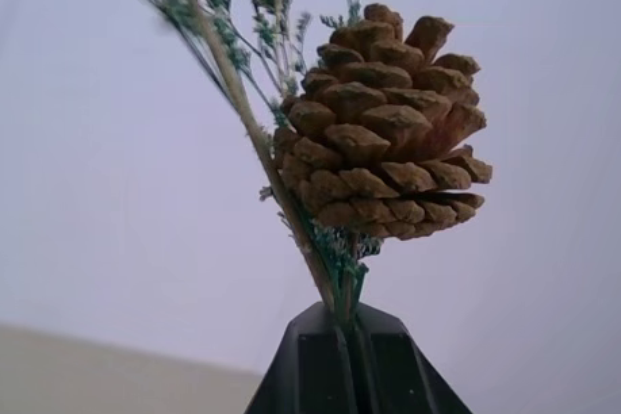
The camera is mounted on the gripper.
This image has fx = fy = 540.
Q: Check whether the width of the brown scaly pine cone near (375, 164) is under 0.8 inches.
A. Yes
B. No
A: B
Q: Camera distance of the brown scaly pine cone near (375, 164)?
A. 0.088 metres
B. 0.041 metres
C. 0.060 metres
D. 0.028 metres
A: A
